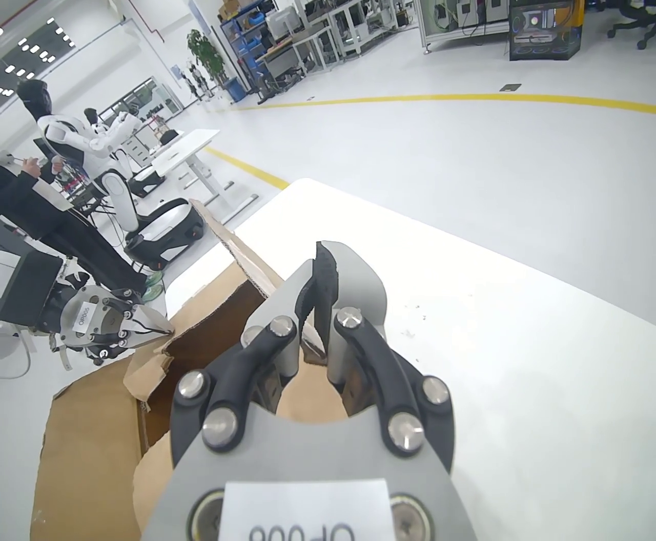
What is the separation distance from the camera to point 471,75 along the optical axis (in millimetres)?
2019

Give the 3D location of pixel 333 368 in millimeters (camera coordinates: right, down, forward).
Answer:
(7, 40, 93)

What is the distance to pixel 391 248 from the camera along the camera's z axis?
475 millimetres

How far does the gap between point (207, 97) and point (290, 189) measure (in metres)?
6.99

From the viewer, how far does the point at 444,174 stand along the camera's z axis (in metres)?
1.42

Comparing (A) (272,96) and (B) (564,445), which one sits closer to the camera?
(B) (564,445)

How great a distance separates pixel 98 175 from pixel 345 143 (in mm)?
2001

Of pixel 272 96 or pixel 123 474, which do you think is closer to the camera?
pixel 123 474

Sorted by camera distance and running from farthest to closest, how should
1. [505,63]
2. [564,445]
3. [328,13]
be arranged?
[328,13]
[505,63]
[564,445]

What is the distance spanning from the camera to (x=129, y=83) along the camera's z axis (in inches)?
210.79

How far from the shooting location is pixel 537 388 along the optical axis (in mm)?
258

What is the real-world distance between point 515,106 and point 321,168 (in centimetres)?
145.7

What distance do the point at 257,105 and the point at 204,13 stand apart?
7.449 ft

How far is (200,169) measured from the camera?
6.885 feet

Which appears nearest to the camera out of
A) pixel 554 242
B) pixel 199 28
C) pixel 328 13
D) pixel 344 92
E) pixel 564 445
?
pixel 564 445

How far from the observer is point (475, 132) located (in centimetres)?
153.2

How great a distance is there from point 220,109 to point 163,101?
131.9 cm

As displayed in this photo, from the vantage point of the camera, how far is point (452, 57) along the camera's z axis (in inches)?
95.20

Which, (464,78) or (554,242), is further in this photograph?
(464,78)

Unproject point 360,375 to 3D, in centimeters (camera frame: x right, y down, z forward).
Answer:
(1.4, 3.6, 7.9)

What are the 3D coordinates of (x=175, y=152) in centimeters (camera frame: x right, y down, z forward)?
(-121.6, -97.7, 210.6)

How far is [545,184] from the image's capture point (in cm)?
109.0

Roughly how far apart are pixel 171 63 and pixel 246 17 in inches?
88.65
